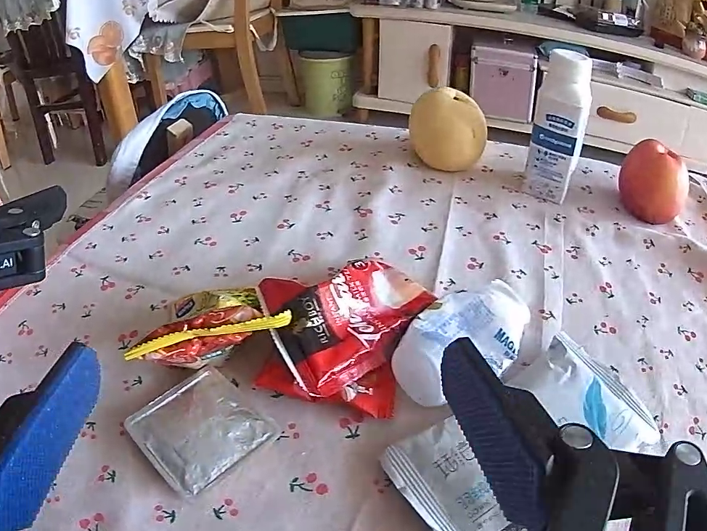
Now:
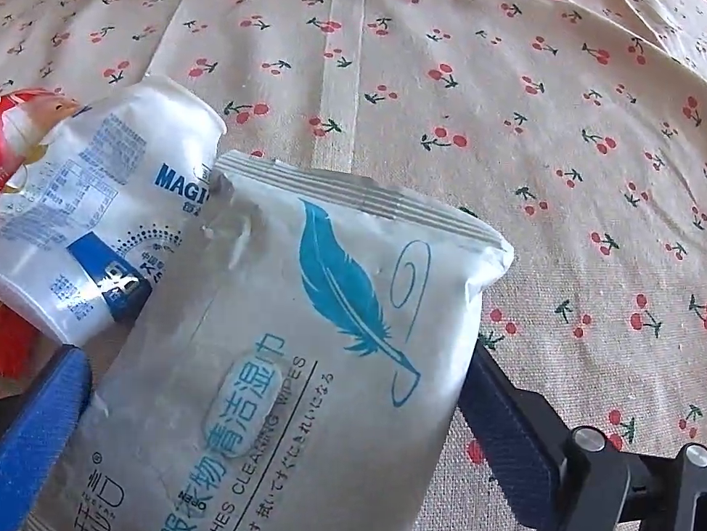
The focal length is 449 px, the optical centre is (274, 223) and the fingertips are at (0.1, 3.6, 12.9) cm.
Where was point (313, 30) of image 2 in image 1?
[536, 250]
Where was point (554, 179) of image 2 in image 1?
[658, 354]
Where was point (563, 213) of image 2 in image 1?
[660, 372]
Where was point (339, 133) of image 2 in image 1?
[554, 319]
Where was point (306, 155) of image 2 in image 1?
[539, 330]
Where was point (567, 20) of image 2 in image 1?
[681, 251]
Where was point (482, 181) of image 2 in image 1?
[622, 353]
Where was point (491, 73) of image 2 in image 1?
[633, 290]
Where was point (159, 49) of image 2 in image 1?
[445, 244]
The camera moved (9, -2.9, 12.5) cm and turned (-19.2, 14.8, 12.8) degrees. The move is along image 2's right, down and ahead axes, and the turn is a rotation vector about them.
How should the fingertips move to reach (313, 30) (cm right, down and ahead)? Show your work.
Match in image 1: (536, 250)
Lens distortion: too large to triangulate
Depth: about 20.6 cm
Right of the camera: about 1.9 cm
Down from the camera: about -9.5 cm
Offset = (right, down, depth) - fingertips = (1.9, -9.5, 20.6) - (0.1, 3.6, 12.9) = (1.8, -13.1, 7.7) cm
Would the fingertips close on that exact spot? no
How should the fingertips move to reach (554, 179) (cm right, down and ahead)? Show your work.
Match in image 1: (658, 354)
Lens distortion: too large to triangulate
Depth: about 14.5 cm
Right of the camera: about 10.6 cm
Down from the camera: about -1.7 cm
Offset = (right, down, depth) - fingertips = (10.6, -1.7, 14.5) - (0.1, 3.6, 12.9) = (10.5, -5.3, 1.6) cm
Would the fingertips close on that exact spot? no
